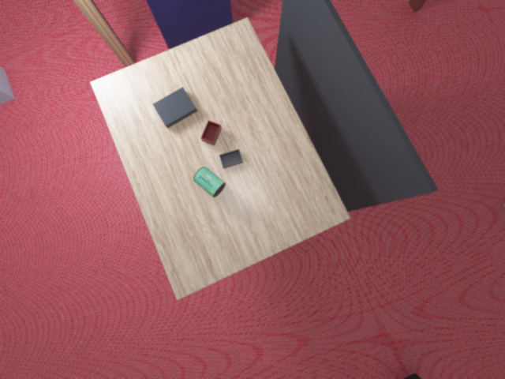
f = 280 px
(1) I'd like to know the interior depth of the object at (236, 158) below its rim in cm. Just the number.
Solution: 1.2
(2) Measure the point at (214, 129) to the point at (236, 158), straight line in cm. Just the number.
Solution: 15.6
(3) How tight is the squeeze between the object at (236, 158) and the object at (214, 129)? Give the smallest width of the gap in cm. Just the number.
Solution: 4.8
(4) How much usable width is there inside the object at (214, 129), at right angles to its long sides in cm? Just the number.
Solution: 4.8
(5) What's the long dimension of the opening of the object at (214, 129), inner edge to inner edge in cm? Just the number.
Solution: 7.4
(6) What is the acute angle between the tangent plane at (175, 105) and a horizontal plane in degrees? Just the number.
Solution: 0
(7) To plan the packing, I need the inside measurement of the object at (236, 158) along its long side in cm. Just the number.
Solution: 7.6
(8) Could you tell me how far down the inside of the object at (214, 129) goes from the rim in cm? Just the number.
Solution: 3.6
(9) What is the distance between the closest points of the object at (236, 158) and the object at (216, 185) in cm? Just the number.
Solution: 4.4
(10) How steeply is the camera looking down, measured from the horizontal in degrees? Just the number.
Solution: 81
